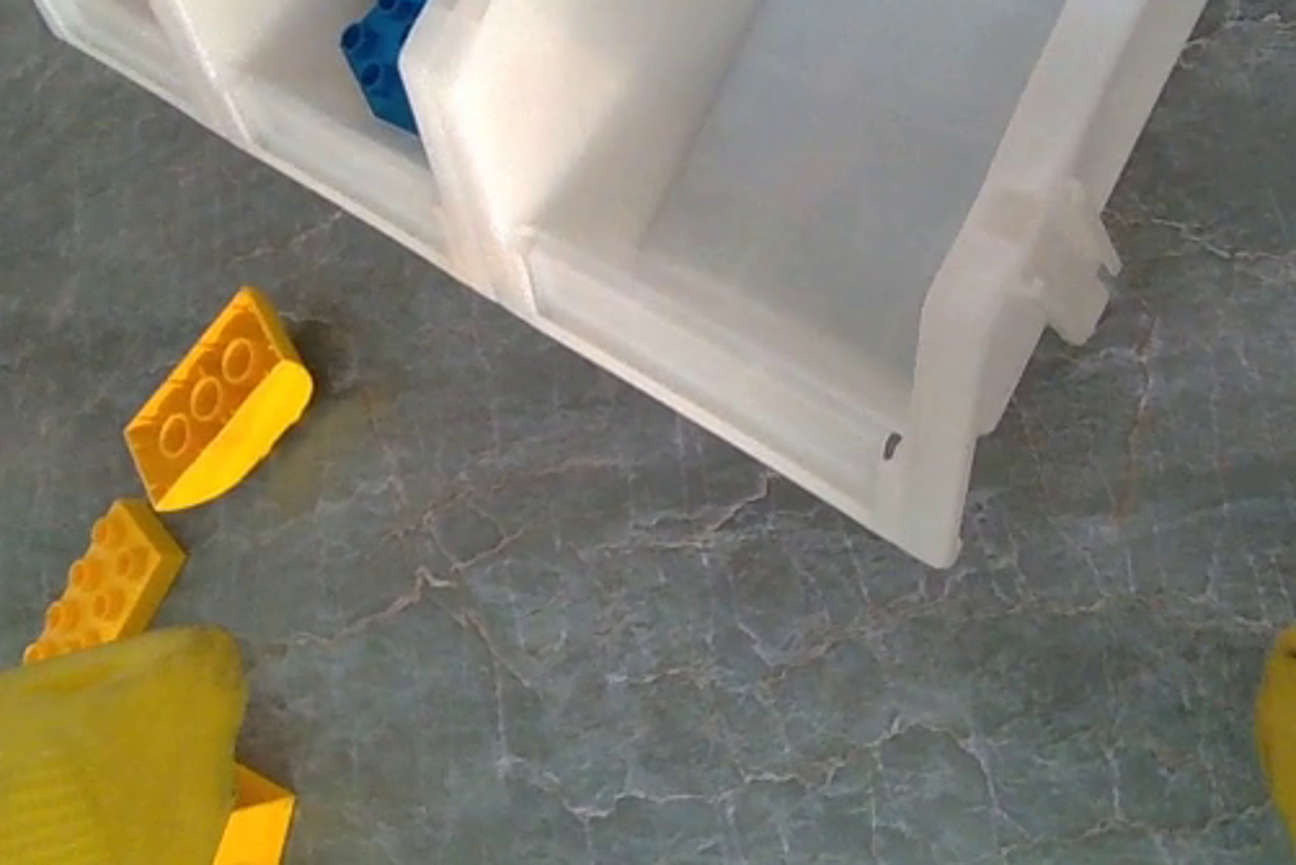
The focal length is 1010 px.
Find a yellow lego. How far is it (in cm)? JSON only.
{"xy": [241, 386], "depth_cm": 29.1}
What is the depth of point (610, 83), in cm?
22.0
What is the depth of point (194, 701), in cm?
8.6
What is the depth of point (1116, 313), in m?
0.206
